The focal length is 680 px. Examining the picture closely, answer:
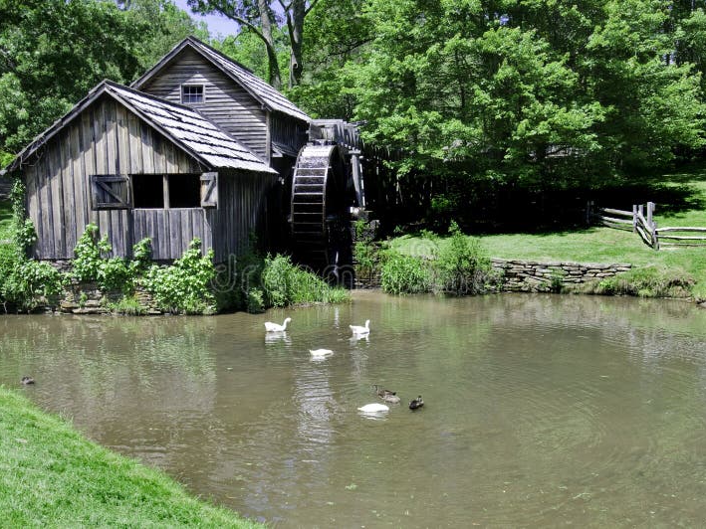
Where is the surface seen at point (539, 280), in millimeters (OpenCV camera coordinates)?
(5010, 442, 18227)

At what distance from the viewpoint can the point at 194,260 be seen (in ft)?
50.1

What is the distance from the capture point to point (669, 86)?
22.8 m

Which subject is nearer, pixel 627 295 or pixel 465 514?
pixel 465 514

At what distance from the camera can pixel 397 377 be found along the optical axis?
10571 millimetres

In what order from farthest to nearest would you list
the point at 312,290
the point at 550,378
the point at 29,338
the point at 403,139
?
the point at 403,139 > the point at 312,290 > the point at 29,338 > the point at 550,378

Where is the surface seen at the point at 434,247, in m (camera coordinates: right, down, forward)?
(2.36, -0.50, 19.57)

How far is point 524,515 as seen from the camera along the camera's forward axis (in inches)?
245

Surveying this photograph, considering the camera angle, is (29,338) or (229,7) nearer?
(29,338)

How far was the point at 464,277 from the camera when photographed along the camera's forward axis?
18000 mm

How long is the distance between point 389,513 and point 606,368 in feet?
20.4

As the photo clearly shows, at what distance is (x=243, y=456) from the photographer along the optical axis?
7.55m

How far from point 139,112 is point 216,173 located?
208cm

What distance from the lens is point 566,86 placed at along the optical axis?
21987mm

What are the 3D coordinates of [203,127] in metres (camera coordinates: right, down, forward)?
(-3.85, -3.53, 17.57)

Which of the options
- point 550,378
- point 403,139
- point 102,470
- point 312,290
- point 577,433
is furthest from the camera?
point 403,139

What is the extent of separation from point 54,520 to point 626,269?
15977mm

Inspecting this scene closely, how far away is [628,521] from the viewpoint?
20.0 ft

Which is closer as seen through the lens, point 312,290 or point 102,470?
point 102,470

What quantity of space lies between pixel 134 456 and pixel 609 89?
2080cm

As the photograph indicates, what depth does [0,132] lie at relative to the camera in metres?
24.6

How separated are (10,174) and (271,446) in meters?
11.4

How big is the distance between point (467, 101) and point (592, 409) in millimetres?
16078
